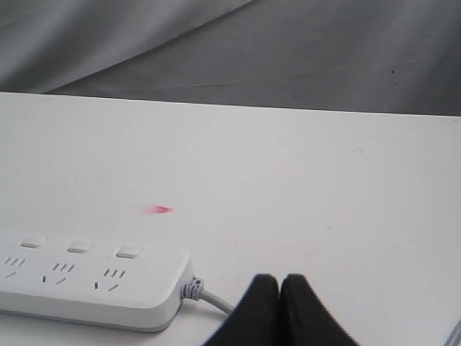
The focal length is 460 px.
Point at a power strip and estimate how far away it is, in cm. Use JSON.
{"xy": [104, 282], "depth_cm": 34.1}
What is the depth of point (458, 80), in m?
1.160
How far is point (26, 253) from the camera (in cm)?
36.7
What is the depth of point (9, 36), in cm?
119.4
